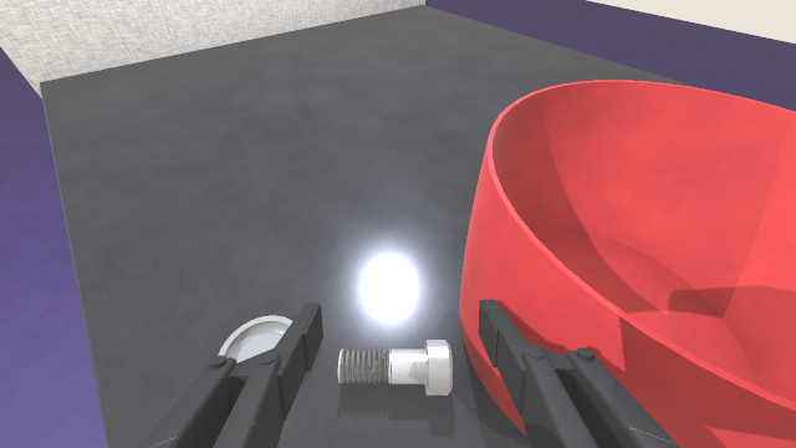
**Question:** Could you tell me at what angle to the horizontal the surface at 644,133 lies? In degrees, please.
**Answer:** 89

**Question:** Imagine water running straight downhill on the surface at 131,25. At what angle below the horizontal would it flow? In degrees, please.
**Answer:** 90

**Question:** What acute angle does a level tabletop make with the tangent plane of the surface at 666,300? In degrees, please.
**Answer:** 0

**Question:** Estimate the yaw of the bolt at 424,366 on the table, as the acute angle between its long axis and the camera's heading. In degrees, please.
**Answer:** 90

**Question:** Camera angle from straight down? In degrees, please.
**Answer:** 44

